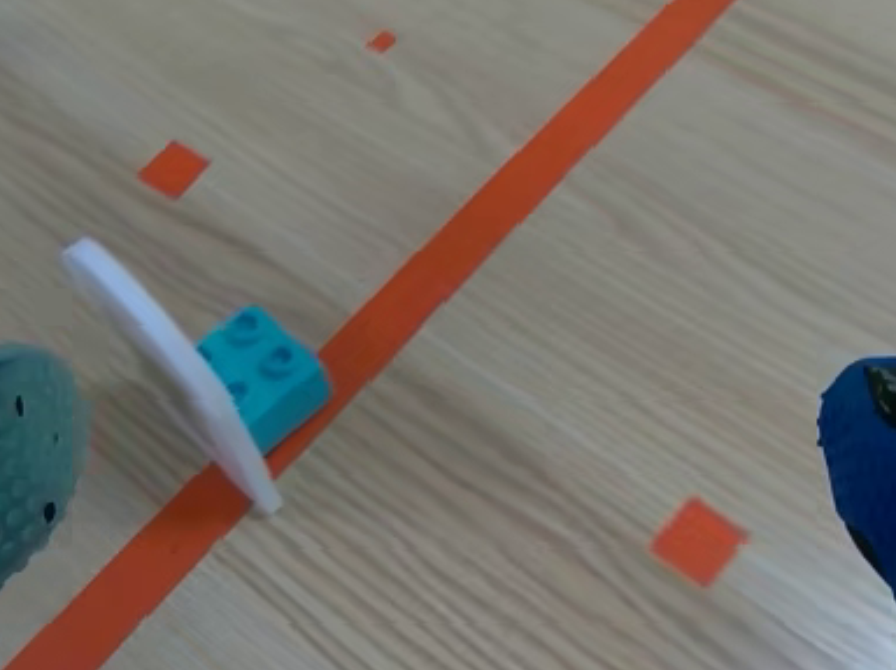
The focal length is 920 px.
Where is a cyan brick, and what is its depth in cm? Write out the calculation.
Pixel: (273, 380)
Opposite edges: (235, 317), (300, 422)
Size in pixels = √((300 - 235)² + (422 - 317)²) = 123 px
Real size ≈ 3.5 cm
Depth = focal length · real size / size in pixels = 920 · 3.5 / 123 = 26.2 cm
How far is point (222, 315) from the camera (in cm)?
28.3
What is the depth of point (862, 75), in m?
0.324
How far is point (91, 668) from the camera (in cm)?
23.2
